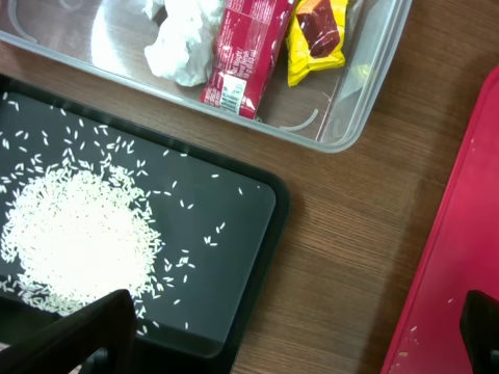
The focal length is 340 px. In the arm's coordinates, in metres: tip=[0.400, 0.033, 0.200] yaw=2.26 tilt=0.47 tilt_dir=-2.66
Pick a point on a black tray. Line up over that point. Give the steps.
Black tray: pixel (3, 320)
Going straight down, the gripper lands at: (277, 226)
Offset right in the picture: about -0.223 m
Offset up in the picture: about -0.077 m
Picture right, in the arm's axes = (cos(yaw), sin(yaw)) = (cos(2.26), sin(2.26)) = (-0.636, 0.772)
Picture up, in the arm's axes = (-sin(yaw), cos(yaw)) = (-0.772, -0.636)
Move = offset right * picture right + offset up * picture up = -0.223 * (-0.636, 0.772) + (-0.077) * (-0.772, -0.636) = (0.201, -0.123) m
New position = tip + move = (0.400, 0.033) + (0.201, -0.123) = (0.601, -0.090) m
Distance to move = sqrt(0.201^2 + (-0.123)^2) = 0.236 m
Lined up already (within 0.02 m)? 0.236 >= 0.02, so no
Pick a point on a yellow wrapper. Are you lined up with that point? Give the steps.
Yellow wrapper: pixel (315, 41)
Going straight down, the gripper lands at: (277, 226)
Offset right in the picture: about 0.028 m
Offset up in the picture: about 0.149 m
Picture right, in the arm's axes = (cos(yaw), sin(yaw)) = (cos(2.26), sin(2.26)) = (-0.636, 0.772)
Picture up, in the arm's axes = (-sin(yaw), cos(yaw)) = (-0.772, -0.636)
Move = offset right * picture right + offset up * picture up = 0.028 * (-0.636, 0.772) + 0.149 * (-0.772, -0.636) = (-0.133, -0.073) m
New position = tip + move = (0.400, 0.033) + (-0.133, -0.073) = (0.267, -0.040) m
Distance to move = sqrt((-0.133)^2 + (-0.073)^2) = 0.152 m
Lined up (within 0.02 m)? 0.152 >= 0.02, so no
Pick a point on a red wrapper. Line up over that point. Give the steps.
Red wrapper: pixel (255, 20)
Going straight down, the gripper lands at: (277, 226)
Offset right in the picture: about -0.019 m
Offset up in the picture: about 0.157 m
Picture right, in the arm's axes = (cos(yaw), sin(yaw)) = (cos(2.26), sin(2.26)) = (-0.636, 0.772)
Picture up, in the arm's axes = (-sin(yaw), cos(yaw)) = (-0.772, -0.636)
Move = offset right * picture right + offset up * picture up = -0.019 * (-0.636, 0.772) + 0.157 * (-0.772, -0.636) = (-0.109, -0.115) m
New position = tip + move = (0.400, 0.033) + (-0.109, -0.115) = (0.291, -0.082) m
Distance to move = sqrt((-0.109)^2 + (-0.115)^2) = 0.158 m
Lined up already (within 0.02 m)? 0.158 >= 0.02, so no
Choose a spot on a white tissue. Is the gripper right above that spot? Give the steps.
White tissue: pixel (179, 56)
Going straight down, the gripper lands at: (277, 226)
Offset right in the picture: about -0.071 m
Offset up in the picture: about 0.126 m
Picture right, in the arm's axes = (cos(yaw), sin(yaw)) = (cos(2.26), sin(2.26)) = (-0.636, 0.772)
Picture up, in the arm's axes = (-sin(yaw), cos(yaw)) = (-0.772, -0.636)
Move = offset right * picture right + offset up * picture up = -0.071 * (-0.636, 0.772) + 0.126 * (-0.772, -0.636) = (-0.052, -0.135) m
New position = tip + move = (0.400, 0.033) + (-0.052, -0.135) = (0.348, -0.102) m
Distance to move = sqrt((-0.052)^2 + (-0.135)^2) = 0.145 m
Lined up (within 0.02 m)? 0.145 >= 0.02, so no
